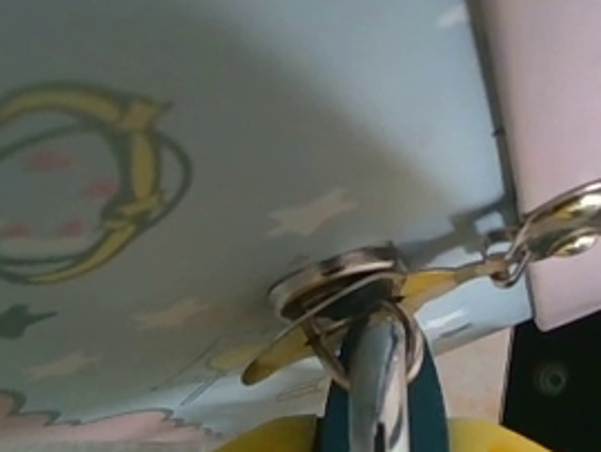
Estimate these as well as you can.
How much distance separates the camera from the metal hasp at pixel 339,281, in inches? Around 3.1 inches.
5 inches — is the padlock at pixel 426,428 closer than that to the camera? Yep.
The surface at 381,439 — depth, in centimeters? Around 6.8 centimeters.
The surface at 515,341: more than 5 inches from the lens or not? Yep.
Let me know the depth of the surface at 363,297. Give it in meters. Around 0.079 meters.
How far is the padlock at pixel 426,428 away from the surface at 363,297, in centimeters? Around 1.3 centimeters.
